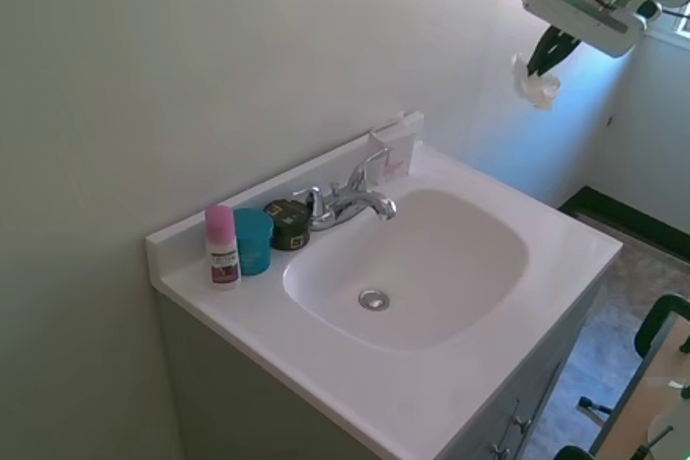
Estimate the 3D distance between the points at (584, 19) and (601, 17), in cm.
2.7
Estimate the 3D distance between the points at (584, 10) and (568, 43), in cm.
6.0
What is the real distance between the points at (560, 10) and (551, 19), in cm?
1.9
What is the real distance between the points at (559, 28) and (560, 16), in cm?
2.2
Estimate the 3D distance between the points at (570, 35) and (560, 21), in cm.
3.2
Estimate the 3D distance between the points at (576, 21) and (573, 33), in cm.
2.1
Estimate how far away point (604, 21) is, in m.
0.941
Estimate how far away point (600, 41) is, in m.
0.968
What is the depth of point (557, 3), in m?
0.915
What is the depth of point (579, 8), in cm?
92.4
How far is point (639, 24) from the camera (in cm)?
93.4
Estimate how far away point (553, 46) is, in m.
0.984
